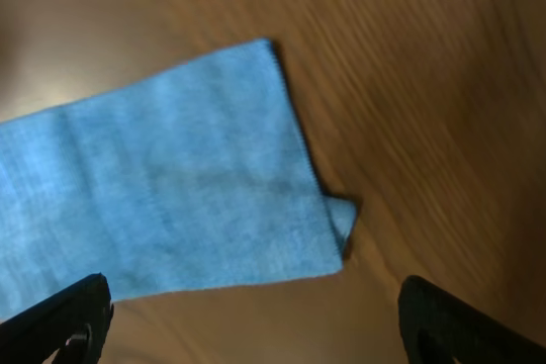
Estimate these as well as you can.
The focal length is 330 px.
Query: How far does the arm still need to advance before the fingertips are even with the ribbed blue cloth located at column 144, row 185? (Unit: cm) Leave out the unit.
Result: 16.7
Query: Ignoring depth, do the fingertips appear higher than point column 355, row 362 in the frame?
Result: yes
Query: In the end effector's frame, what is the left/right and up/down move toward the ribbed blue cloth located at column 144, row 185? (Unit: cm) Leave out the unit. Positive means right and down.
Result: -8.7, 4.3
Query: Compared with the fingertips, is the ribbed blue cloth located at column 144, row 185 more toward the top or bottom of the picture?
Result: top
